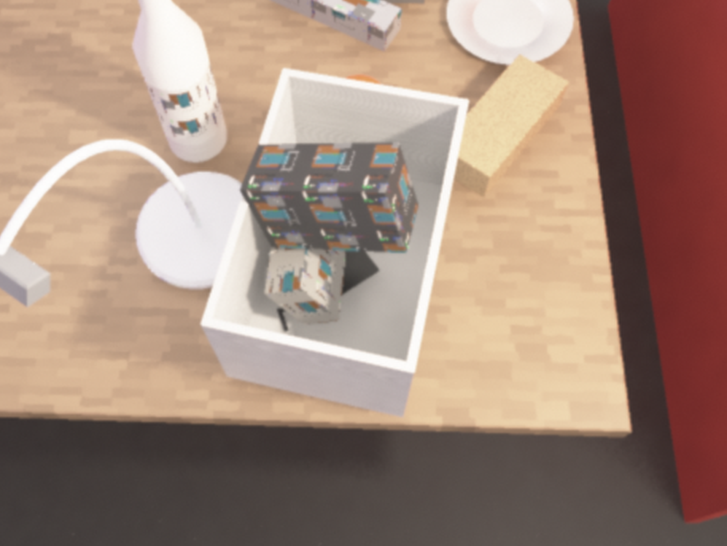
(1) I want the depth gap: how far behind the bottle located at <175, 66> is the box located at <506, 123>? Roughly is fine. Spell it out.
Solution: one hundred thirty-nine millimetres
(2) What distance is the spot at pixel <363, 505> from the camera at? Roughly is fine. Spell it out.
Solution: one thousand four hundred fifty-nine millimetres
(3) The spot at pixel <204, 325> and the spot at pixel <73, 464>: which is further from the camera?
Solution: the spot at pixel <73, 464>
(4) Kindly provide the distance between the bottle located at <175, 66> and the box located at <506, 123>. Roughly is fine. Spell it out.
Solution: three hundred ninety-seven millimetres
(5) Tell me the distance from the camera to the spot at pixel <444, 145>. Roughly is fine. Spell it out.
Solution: nine hundred three millimetres
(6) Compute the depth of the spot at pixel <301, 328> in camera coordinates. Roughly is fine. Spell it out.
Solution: nine hundred five millimetres
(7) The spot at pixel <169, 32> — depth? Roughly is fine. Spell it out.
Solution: seven hundred ninety-nine millimetres
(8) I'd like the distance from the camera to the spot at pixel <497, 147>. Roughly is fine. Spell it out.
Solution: nine hundred forty-nine millimetres
